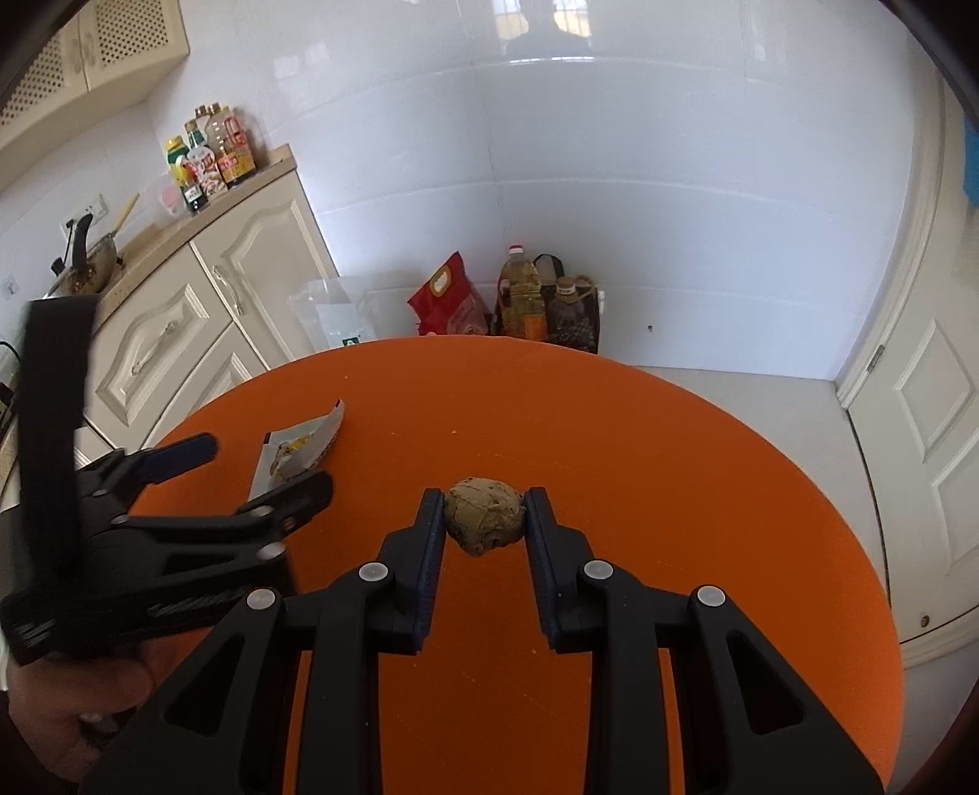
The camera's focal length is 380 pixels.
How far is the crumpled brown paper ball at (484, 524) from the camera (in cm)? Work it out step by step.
Real size ~ 2.4 cm
Edges: (482, 477), (486, 553)
Size in pixels = sqrt((486 - 482)**2 + (553 - 477)**2) = 76 px
Distance = focal length * real size / size in pixels = 380 * 2.4 / 76 = 12.0 cm
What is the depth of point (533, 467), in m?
0.166
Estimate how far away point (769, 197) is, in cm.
60.7
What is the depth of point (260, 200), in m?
0.736
